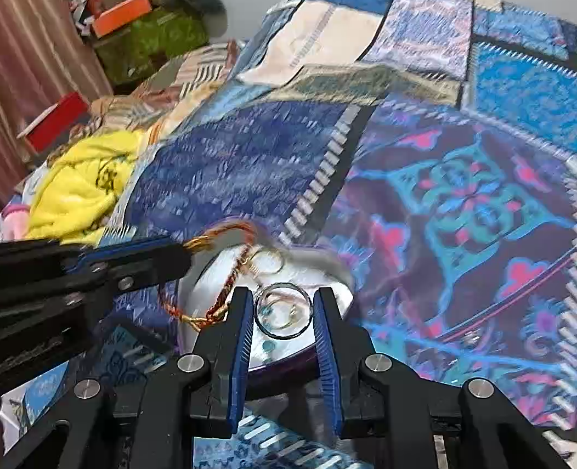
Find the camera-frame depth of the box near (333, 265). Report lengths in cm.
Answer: About 18.6 cm.
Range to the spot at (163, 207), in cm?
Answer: About 27.3 cm.
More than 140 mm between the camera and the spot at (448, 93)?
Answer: Yes.
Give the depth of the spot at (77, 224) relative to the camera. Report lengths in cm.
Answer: About 43.2 cm.
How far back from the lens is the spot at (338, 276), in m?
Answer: About 0.184 m.
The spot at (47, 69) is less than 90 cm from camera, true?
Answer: No.
